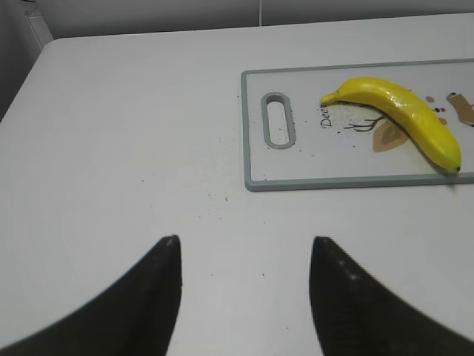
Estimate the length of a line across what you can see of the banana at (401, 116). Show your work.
Actual size ~ 16.4 cm
Opposite edges: (341, 84), (460, 149)
Apparent size = sqrt((460 - 341)**2 + (149 - 84)**2) = 136 px
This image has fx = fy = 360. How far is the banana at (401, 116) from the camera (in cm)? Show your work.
Distance from the camera = focal length * actual size / apparent size = 360 * 16.4 / 136 = 43.4 cm
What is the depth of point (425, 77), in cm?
52.7
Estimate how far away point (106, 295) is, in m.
0.08
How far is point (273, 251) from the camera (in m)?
0.37
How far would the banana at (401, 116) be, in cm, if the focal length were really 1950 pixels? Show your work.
Distance from the camera = focal length * actual size / apparent size = 1950 * 16.4 / 136 = 235.1 cm
